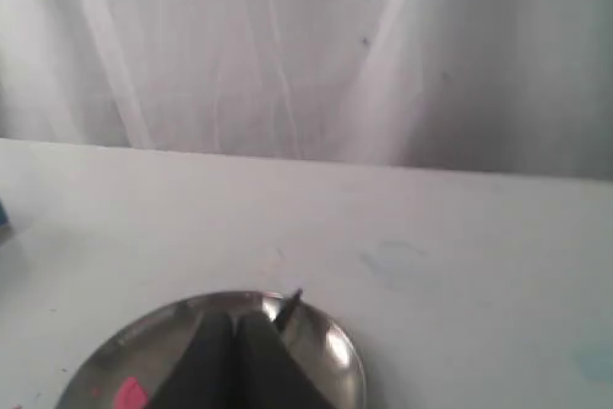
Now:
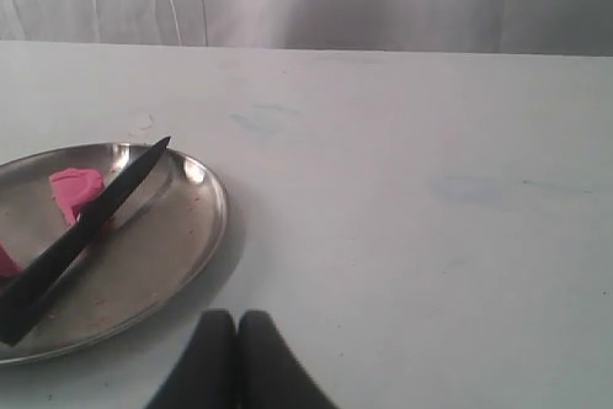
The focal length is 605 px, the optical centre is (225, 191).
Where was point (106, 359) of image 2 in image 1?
out of view
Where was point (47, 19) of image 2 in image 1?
[172, 123]
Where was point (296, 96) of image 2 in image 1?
[421, 230]
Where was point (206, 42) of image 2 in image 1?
[323, 149]
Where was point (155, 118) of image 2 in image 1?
[284, 253]
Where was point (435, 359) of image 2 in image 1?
out of view
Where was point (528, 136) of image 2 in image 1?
out of view
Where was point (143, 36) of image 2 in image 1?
[262, 141]
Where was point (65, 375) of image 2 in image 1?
out of view
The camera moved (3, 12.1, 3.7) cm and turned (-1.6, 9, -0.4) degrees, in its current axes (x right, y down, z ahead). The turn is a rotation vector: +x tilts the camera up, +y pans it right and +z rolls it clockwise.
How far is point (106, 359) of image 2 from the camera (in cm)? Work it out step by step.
Match in image 1: out of view, so can't triangulate
Depth ~ 34.3 cm
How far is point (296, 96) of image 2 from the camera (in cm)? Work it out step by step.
Match in image 1: (421, 230)
Lens distortion: small
Without the rotation = (421, 230) rotated by (1.6, -9, 0.4) degrees = (320, 213)
Parallax in y = 213 - 96 = 117 px
Pixels from centre = 213 - 191 = 22 px
Depth = (focal length * move down - pixels from centre * move ahead) / parallax = (605 * 12.1 - 22 * 3.7) / 117 = (7320.5 - 81.4) / 117 = 7239.1 / 117 = 61.9 cm
